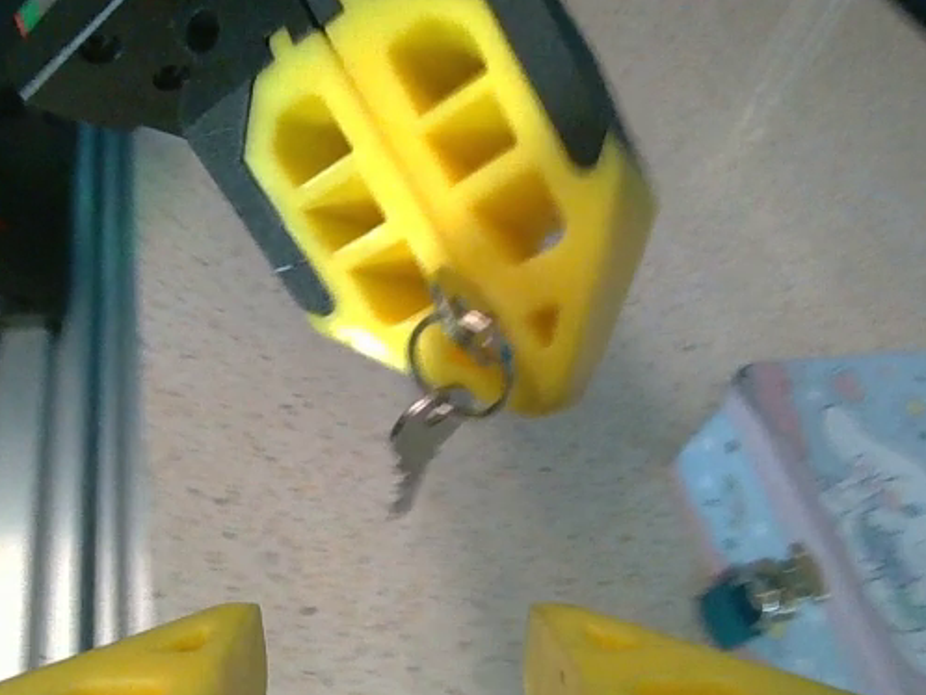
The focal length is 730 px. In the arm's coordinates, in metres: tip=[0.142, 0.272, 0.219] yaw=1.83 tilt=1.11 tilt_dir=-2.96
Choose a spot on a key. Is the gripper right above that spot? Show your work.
Key: pixel (432, 419)
Where the gripper would land: below the picture
Error right in the picture ≈ 0.005 m
Error up in the picture ≈ 0.029 m
Picture right, in the arm's axes = (cos(yaw), sin(yaw)) = (cos(1.83), sin(1.83)) = (-0.256, 0.967)
Picture up, in the arm's axes = (-sin(yaw), cos(yaw)) = (-0.967, -0.256)
Move = error right · picture right + error up · picture up = 0.005 · (-0.256, 0.967) + 0.029 · (-0.967, -0.256) = (-0.029, -0.003) m
Goal = tip + move = (0.142, 0.272) + (-0.029, -0.003) = (0.113, 0.269) m
Length of the move = √((-0.029)² + (-0.003)²) = 0.029 m
Lined up (within 0.02 m)? 0.029 ≥ 0.02, so no
